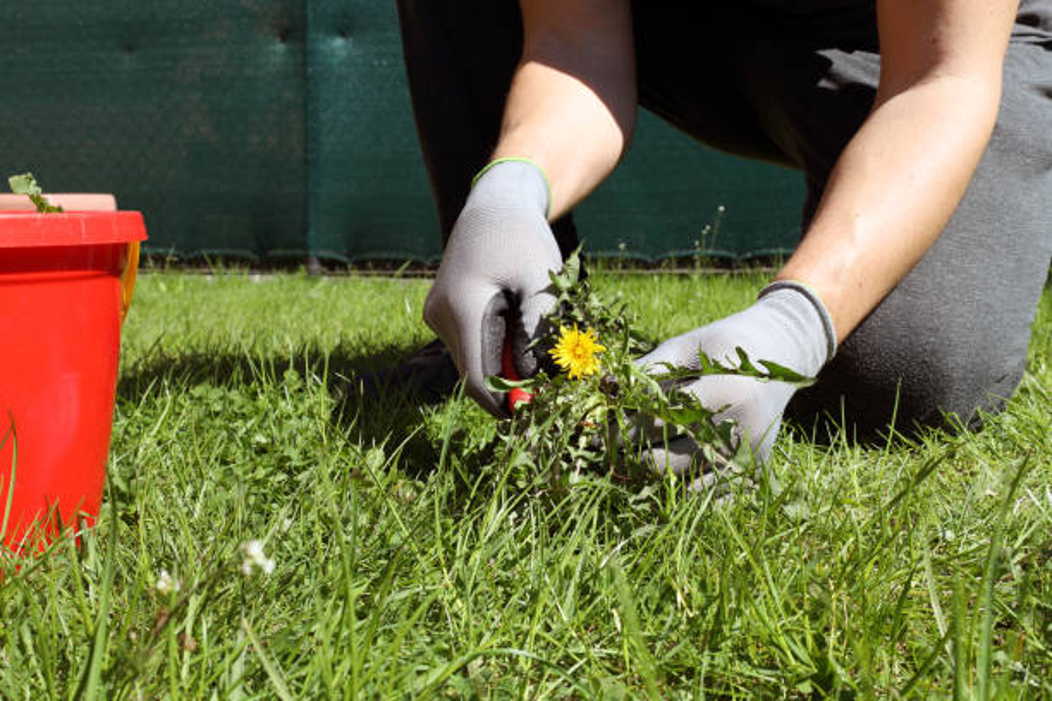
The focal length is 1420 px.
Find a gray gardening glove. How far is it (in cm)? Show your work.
Pixel: (495, 277)
Opposite edges: (475, 399), (516, 160)
Apparent span = √((516 − 475)² + (399 − 160)²) = 242 px
Real span ≈ 16.8 cm
Distance = focal length × real span / apparent span = 1420 × 16.8 / 242 = 98.6 cm
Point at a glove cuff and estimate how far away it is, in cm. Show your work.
Pixel: (817, 308)
Opposite edges: (781, 280), (836, 353)
Apparent span = √((836 − 781)² + (353 − 280)²) = 91 px
Real span ≈ 6.2 cm
Distance = focal length × real span / apparent span = 1420 × 6.2 / 91 = 96.7 cm
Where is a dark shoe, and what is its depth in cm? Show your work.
Pixel: (408, 378)
Opposite edges: (341, 394), (456, 366)
Apparent span = √((456 − 341)² + (394 − 366)²) = 118 px
Real span ≈ 10.3 cm
Distance = focal length × real span / apparent span = 1420 × 10.3 / 118 = 123.9 cm
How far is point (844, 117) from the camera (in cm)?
124.6
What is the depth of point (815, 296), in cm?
95.5
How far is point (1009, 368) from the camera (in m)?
1.187
